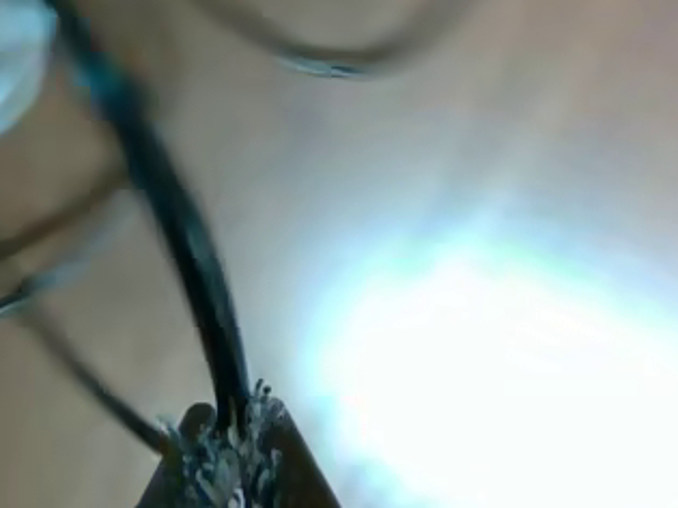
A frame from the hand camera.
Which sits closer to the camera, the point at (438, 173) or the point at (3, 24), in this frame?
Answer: the point at (3, 24)
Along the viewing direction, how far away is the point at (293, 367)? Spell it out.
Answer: twenty-two centimetres
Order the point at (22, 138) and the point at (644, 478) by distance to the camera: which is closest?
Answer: the point at (22, 138)
